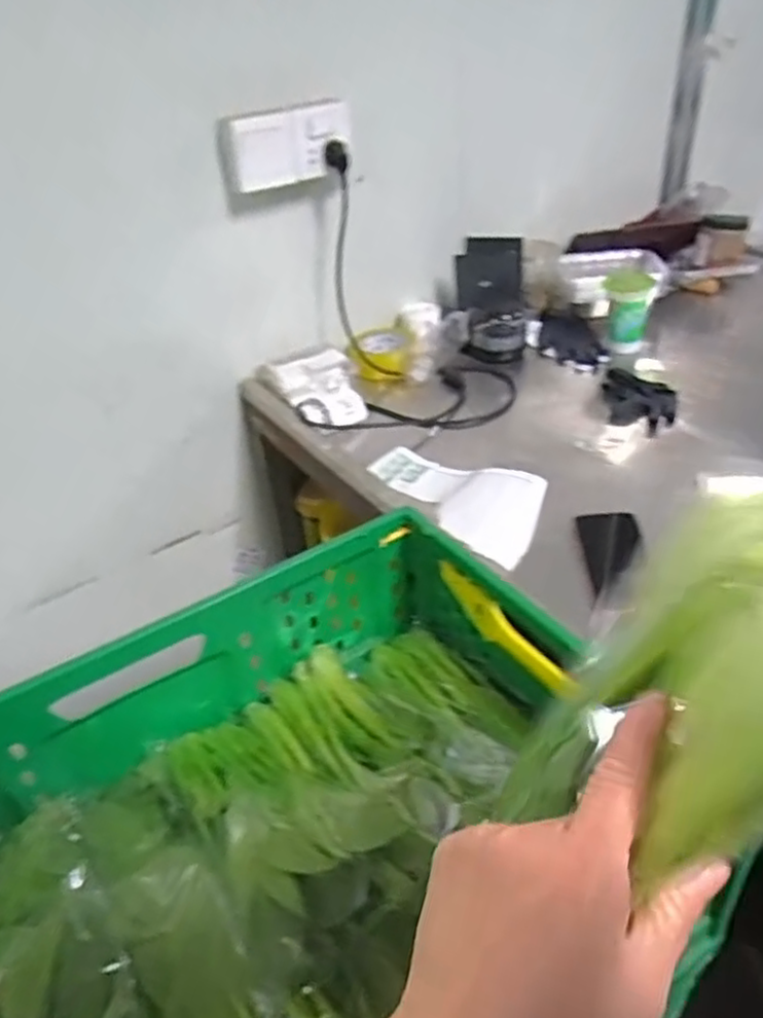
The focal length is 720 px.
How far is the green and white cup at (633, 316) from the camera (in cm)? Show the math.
Edge pixels: (630, 268), (630, 354)
True size ≈ 13.7 cm
Size in the image = 354 - 268 = 86 px
Distance = focal length × true size / size in the image = 720 × 13.7 / 86 = 114.7 cm
